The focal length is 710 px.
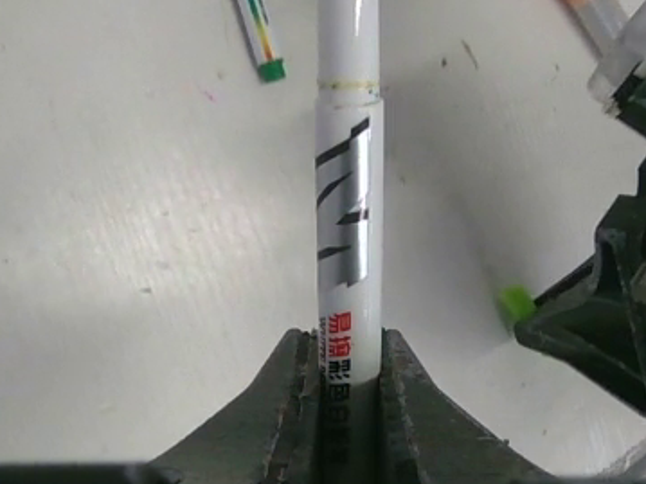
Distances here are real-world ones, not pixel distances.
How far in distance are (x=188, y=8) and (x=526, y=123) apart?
0.175 metres

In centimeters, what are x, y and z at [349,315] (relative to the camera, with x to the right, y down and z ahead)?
(0.4, 1.1, 10.8)

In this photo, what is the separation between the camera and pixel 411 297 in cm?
32.0

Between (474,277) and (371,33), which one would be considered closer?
(371,33)

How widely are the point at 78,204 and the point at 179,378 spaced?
0.246 ft

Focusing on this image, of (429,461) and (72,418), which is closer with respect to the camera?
(429,461)

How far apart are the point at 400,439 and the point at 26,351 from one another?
19.7cm

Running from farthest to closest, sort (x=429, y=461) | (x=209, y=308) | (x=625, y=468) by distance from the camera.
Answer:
1. (x=625, y=468)
2. (x=209, y=308)
3. (x=429, y=461)

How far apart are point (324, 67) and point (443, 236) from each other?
240 mm

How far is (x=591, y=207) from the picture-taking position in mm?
373

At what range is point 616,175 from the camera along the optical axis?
382 millimetres

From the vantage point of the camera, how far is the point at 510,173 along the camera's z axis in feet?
1.142

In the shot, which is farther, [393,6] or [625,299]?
[393,6]

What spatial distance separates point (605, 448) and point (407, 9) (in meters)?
0.252

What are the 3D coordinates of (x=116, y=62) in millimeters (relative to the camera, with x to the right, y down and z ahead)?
(-76, -66, 264)

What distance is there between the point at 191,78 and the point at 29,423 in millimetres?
140

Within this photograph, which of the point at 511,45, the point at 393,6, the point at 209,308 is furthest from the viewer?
the point at 511,45

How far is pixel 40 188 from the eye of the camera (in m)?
0.251

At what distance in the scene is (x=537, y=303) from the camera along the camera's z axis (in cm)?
33.9

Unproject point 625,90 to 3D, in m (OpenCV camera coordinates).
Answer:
(0.088, -0.044, 0.202)

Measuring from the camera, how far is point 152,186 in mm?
269

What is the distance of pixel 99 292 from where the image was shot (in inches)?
10.21

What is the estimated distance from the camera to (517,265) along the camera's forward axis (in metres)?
0.348
